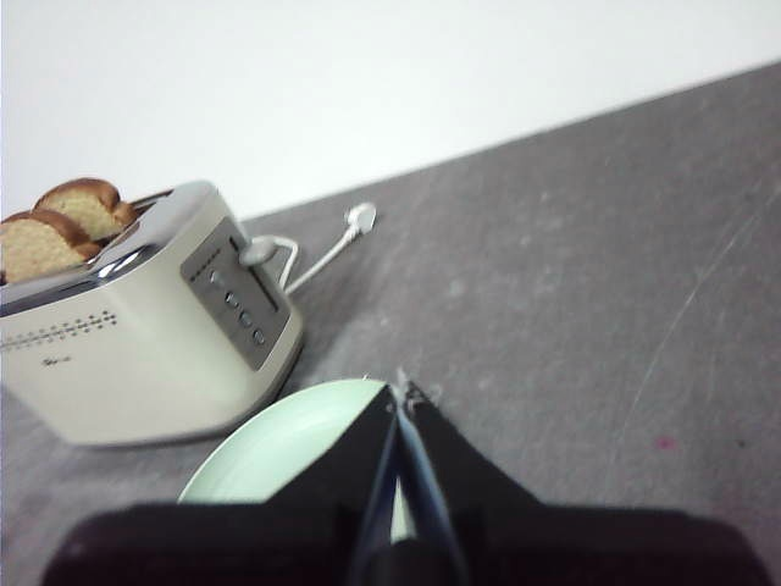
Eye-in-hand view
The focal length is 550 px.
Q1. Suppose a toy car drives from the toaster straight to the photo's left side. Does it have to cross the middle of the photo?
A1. no

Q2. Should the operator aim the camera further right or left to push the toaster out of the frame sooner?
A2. right

